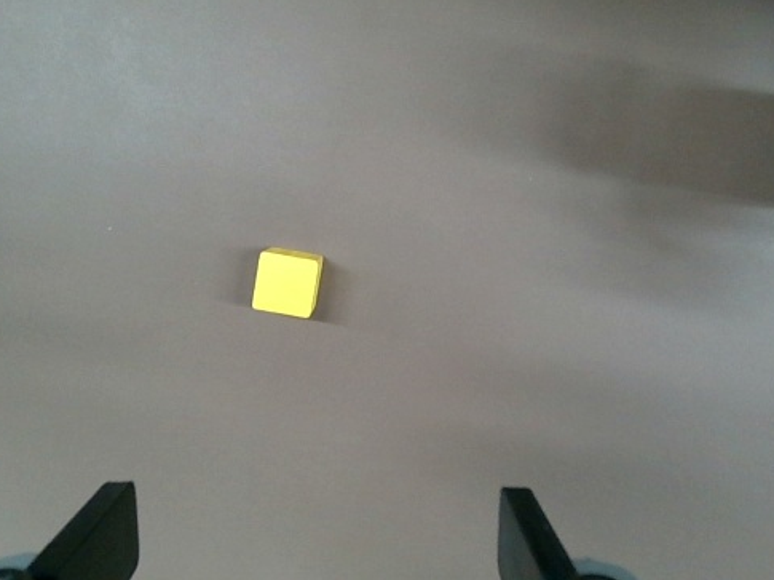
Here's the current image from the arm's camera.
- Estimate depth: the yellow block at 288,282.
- 51.4 centimetres
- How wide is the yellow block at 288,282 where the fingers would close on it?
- 5.2 centimetres
